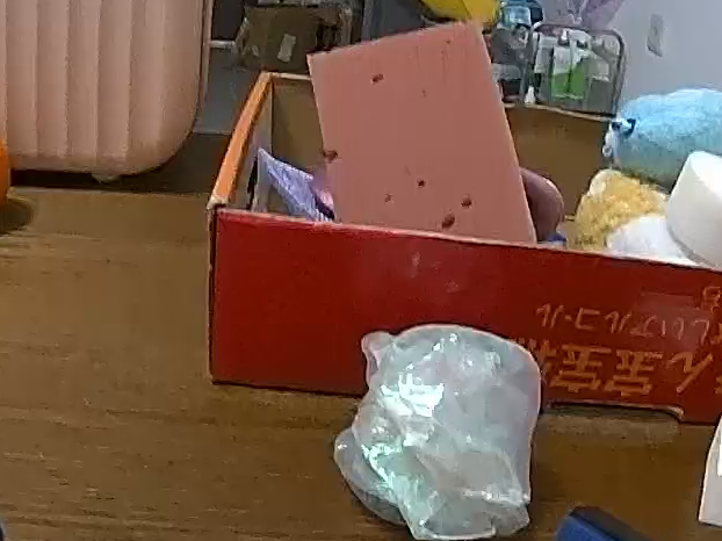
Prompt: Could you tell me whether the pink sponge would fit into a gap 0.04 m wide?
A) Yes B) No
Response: B

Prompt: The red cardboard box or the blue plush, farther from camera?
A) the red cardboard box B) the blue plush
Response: B

